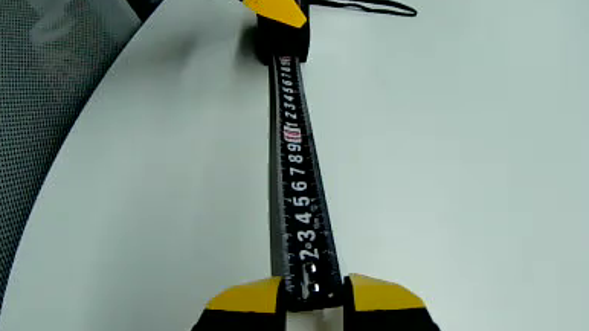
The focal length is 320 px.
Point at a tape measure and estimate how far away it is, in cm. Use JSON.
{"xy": [298, 214], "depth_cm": 14.4}
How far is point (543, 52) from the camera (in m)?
0.30
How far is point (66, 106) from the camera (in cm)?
25.4
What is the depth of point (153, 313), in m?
0.12
